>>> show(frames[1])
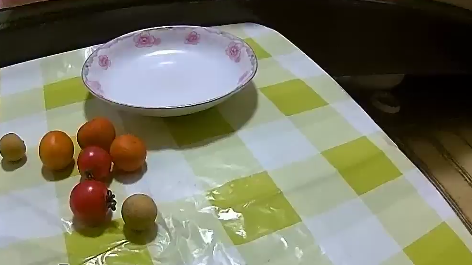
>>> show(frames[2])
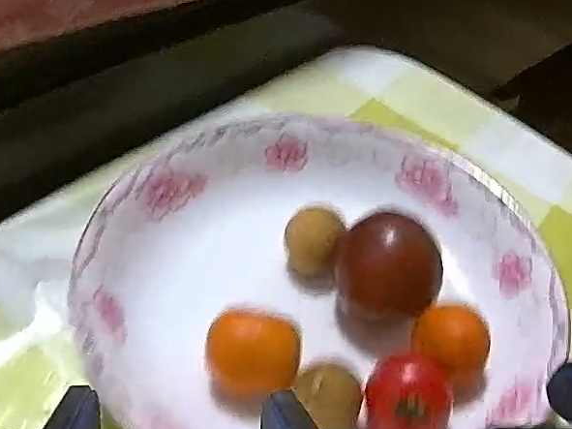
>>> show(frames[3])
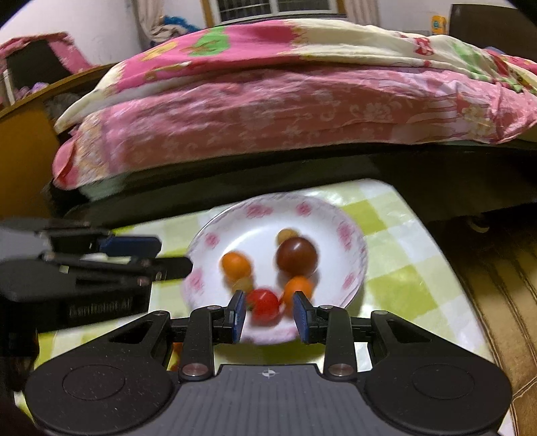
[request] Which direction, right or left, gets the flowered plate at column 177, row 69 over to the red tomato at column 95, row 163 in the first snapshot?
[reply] Left
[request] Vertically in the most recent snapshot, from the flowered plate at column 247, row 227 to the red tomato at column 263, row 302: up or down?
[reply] Down
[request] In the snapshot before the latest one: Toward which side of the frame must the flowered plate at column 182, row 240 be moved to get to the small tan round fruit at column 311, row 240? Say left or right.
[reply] Right
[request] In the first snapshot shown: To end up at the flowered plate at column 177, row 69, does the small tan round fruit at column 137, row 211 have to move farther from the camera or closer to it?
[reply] Farther
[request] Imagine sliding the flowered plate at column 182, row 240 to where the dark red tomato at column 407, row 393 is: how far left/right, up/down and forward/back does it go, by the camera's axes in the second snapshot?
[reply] Right 7.0 centimeters; down 4.7 centimeters; back 8.0 centimeters
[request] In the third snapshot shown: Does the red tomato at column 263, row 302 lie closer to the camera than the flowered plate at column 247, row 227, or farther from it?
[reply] Closer
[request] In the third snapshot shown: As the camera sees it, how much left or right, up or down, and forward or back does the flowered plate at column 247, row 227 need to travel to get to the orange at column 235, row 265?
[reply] Left 0.5 centimeters; down 3.8 centimeters; back 6.0 centimeters
